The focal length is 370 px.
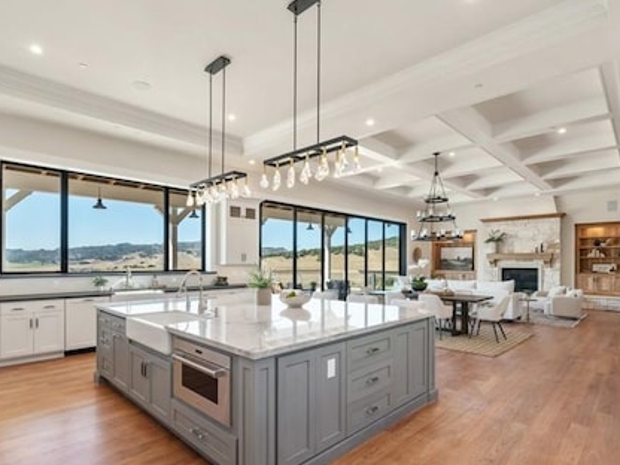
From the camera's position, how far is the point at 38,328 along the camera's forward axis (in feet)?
14.8

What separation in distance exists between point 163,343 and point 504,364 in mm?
4306

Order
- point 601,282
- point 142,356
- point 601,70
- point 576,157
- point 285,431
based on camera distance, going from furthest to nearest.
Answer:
point 601,282 > point 576,157 > point 601,70 > point 142,356 > point 285,431

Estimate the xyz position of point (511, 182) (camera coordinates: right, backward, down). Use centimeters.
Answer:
(522, -1013, -125)

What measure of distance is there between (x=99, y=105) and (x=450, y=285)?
7874mm

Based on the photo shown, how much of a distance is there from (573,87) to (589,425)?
374 centimetres

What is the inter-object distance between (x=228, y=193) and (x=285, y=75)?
1.41 m

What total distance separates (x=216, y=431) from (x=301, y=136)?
418cm

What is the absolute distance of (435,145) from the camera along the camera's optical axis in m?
6.56

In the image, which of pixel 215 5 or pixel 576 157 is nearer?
pixel 215 5

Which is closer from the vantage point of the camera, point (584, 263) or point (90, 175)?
point (90, 175)

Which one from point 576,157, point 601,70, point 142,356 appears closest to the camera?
point 142,356

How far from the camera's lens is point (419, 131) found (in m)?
6.25

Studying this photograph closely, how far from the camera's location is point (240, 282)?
7.20 m

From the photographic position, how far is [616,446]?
8.95 feet

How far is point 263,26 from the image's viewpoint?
327 cm

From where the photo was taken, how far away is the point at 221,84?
4.25 meters

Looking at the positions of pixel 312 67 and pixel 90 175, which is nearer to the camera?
pixel 312 67

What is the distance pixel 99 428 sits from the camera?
2.80m

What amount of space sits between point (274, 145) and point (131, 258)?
9.82 feet

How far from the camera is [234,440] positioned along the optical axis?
6.80 feet

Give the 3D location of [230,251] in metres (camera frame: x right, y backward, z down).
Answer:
(-1.50, -6.83, 0.37)

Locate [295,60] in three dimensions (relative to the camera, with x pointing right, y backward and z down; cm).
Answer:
(-15, -379, -167)
